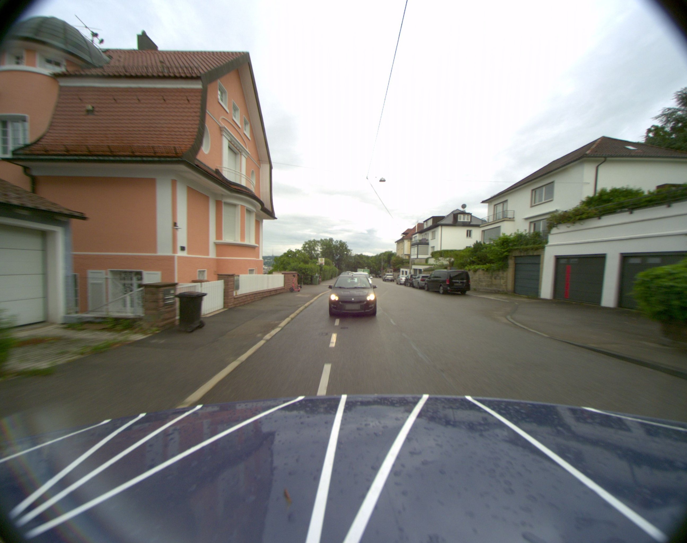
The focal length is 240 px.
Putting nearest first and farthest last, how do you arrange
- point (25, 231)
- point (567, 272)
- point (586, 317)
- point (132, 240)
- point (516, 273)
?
point (25, 231), point (132, 240), point (586, 317), point (567, 272), point (516, 273)

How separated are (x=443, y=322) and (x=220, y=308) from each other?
25.3 ft

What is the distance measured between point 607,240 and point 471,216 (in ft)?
132

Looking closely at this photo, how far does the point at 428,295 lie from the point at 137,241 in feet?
55.6

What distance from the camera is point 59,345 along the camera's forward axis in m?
4.79

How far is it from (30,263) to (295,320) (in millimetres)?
6243

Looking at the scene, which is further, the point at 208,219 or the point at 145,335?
the point at 208,219

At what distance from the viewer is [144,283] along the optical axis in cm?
1044

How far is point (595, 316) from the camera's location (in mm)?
9512

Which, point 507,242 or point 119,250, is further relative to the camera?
point 507,242

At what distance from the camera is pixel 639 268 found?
9837 millimetres

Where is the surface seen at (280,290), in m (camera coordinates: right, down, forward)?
(-4.07, 1.07, 15.30)

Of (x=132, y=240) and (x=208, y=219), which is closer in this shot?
(x=132, y=240)

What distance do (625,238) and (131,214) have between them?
19717 mm

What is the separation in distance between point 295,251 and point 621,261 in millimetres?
69182

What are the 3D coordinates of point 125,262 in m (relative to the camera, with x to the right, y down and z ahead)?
(-7.82, -0.41, 8.59)

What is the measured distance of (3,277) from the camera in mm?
4766

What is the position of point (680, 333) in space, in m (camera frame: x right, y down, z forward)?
(6.29, 1.11, 4.52)

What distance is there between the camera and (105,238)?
28.2 feet

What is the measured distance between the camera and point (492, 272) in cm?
1938

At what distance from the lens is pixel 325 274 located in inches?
1441

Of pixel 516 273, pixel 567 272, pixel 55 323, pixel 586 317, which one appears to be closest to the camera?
pixel 55 323

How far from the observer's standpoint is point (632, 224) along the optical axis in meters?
10.2
